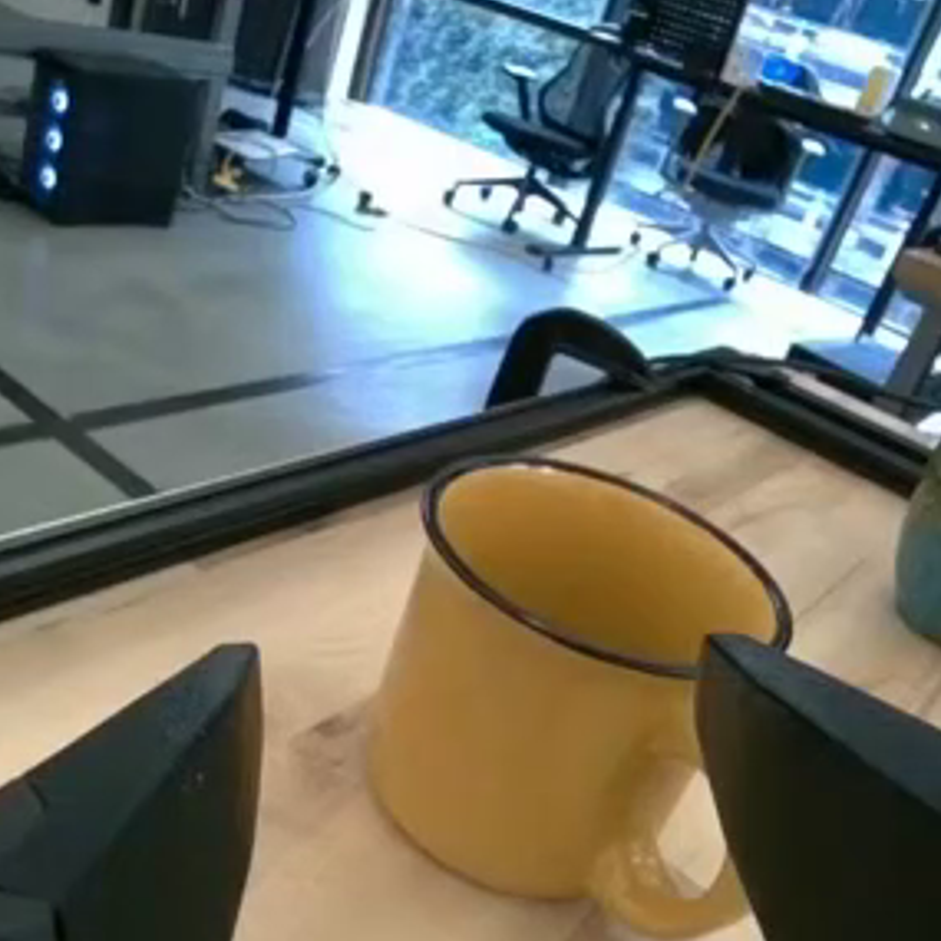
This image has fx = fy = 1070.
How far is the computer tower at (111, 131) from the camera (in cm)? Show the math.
Real span ≈ 48.1 cm
Edge pixels: (102, 224), (119, 56)
Span in pixels = sqrt((119 - 102)^2 + (224 - 56)^2) = 169 px
Depth = focal length * real span / span in pixels = 1070 * 48.1 / 169 = 304.5 cm
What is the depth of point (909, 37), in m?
4.049
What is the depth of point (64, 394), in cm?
223.0
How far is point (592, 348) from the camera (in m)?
0.714
